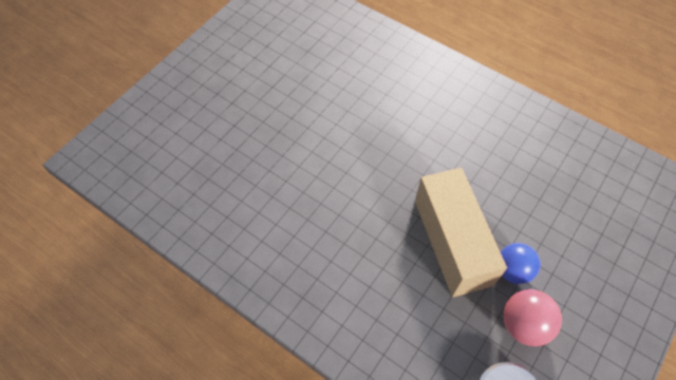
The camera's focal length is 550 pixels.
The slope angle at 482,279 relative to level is 89°.
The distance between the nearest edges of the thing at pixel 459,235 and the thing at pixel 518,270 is 0.009 m.
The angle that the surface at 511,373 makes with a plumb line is 90°.
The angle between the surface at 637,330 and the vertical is 90°.
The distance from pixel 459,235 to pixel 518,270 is 0.092 m.
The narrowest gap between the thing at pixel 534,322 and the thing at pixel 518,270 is 0.015 m.
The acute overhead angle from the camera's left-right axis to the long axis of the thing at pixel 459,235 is 75°.
